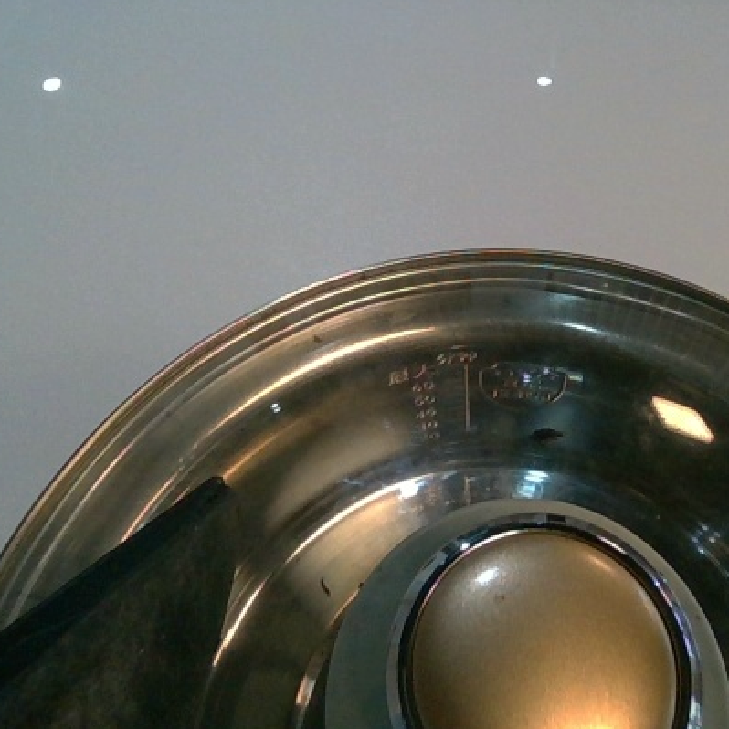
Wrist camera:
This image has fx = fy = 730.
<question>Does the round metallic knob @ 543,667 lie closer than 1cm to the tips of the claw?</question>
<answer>Nope.</answer>
